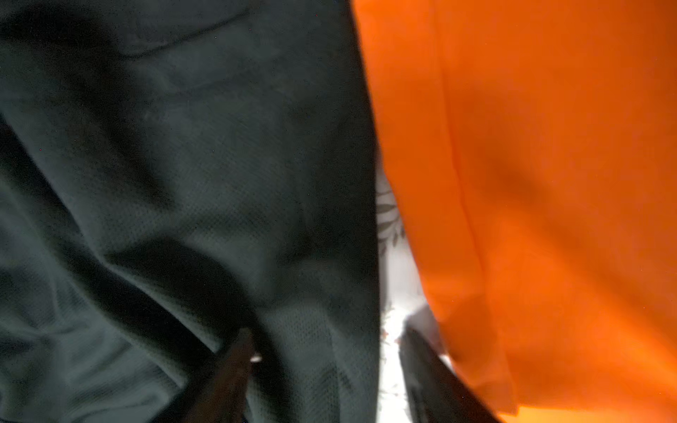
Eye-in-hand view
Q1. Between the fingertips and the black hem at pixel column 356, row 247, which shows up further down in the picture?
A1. In the picture, the fingertips appear further down.

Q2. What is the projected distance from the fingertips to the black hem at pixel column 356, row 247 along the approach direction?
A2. 0.011 m from the fingertips.

